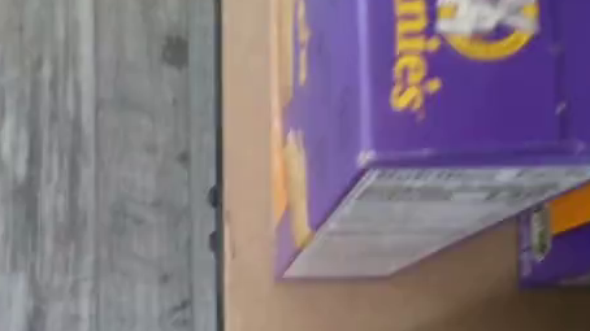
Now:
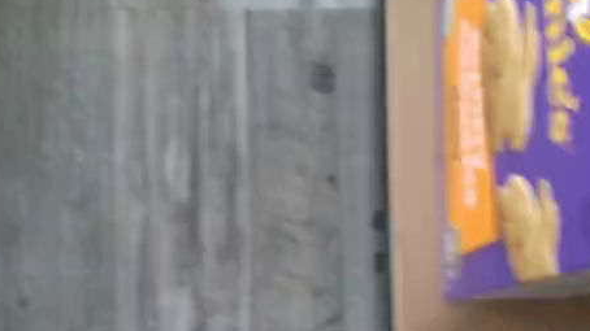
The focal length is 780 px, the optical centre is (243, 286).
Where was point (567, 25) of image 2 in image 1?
out of view
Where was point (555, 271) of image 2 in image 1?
[308, 228]
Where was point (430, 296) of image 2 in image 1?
[260, 277]
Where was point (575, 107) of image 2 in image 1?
[307, 39]
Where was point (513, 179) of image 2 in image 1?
[290, 134]
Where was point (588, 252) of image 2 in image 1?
[319, 199]
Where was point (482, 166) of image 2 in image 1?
[279, 127]
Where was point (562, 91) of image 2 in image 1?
[303, 25]
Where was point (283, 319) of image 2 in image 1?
[127, 307]
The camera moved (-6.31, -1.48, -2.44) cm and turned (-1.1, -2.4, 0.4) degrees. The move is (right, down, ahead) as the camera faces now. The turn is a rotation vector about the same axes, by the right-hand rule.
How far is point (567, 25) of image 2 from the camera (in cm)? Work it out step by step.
In image 1: out of view, so can't triangulate
Depth ≈ 20.5 cm
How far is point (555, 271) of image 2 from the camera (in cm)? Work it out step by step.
In image 1: (308, 228)
Lens distortion: small
Corrected for the turn = (308, 228) rotated by (1.1, 2.4, -0.4) degrees = (341, 212)
Parallax in x = 341 - 555 = -214 px
Pixels from centre = 341 - 243 = 98 px
Depth = (focal length · move right - pixels from centre · move ahead) / parallax = (780 · (-6.31) - 98 · (-2.44)) / (-214) = (-4921.8 - (-239.12)) / (-214) = -4682.68 / (-214) = 21.9 cm
